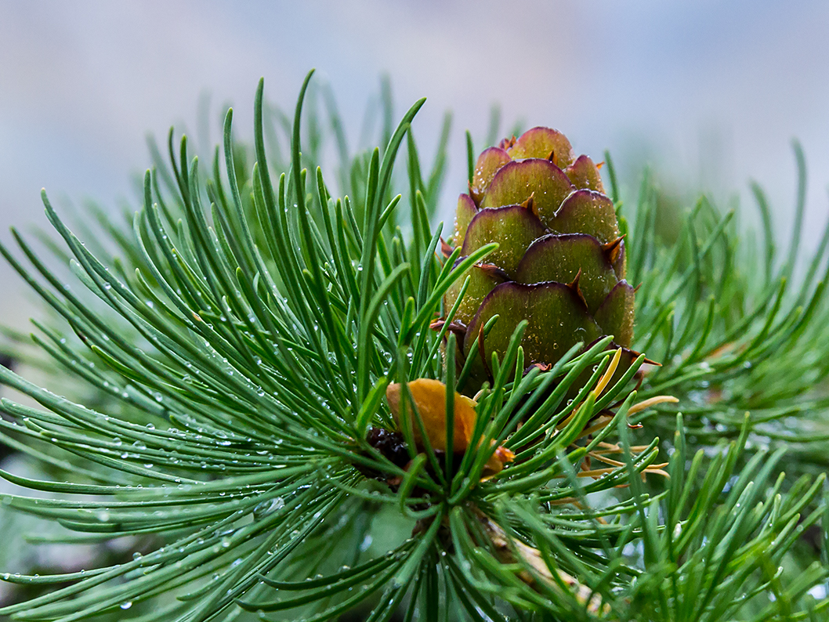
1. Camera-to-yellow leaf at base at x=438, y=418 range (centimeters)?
It's about 8.8 cm away.
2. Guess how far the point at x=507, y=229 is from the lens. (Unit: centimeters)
9.6 cm from the camera.
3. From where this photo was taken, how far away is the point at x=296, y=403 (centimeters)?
About 8.7 cm.
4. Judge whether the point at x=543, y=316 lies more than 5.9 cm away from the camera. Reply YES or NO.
YES
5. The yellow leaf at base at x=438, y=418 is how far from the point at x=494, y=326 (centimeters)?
approx 1.3 cm
